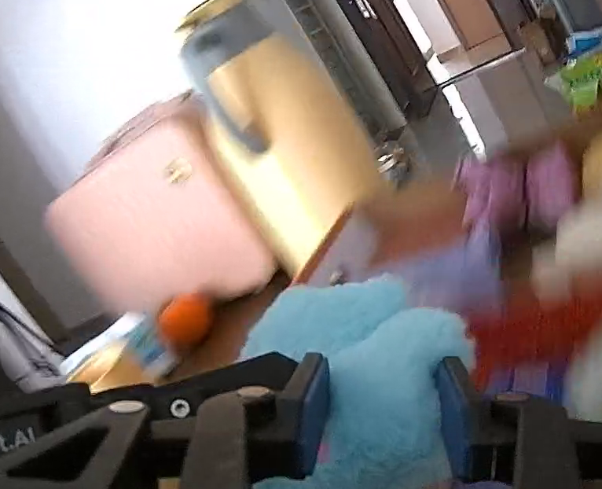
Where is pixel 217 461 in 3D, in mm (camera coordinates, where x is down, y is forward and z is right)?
(29, 76, -12)

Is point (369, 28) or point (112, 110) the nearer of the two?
point (112, 110)

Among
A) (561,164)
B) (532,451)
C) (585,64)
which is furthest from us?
(585,64)

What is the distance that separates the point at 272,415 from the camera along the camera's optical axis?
0.323 ft

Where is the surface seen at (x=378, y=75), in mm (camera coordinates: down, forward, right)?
(-1199, 4001, 531)

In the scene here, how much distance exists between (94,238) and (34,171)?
3.42 meters

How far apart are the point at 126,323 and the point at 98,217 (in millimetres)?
142

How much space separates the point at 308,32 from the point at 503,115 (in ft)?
4.35

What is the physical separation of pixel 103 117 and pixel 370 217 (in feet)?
10.15

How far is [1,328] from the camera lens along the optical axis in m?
2.54

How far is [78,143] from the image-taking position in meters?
3.46

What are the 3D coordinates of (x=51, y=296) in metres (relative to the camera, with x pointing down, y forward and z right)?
(0.416, 4.358, -1.999)

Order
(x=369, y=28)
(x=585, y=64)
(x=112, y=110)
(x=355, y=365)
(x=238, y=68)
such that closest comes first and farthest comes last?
(x=355, y=365) → (x=238, y=68) → (x=585, y=64) → (x=112, y=110) → (x=369, y=28)

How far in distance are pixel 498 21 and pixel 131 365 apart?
445.3 cm

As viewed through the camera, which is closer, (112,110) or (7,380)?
(7,380)

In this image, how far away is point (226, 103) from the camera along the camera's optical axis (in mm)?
496

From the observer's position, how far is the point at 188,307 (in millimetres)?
672

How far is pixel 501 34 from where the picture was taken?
4.41 meters

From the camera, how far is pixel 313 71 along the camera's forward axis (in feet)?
1.82

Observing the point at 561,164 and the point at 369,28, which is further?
the point at 369,28

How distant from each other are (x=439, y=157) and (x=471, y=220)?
2.97 m

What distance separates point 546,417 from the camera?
0.08m

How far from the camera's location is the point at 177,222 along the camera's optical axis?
0.68 meters
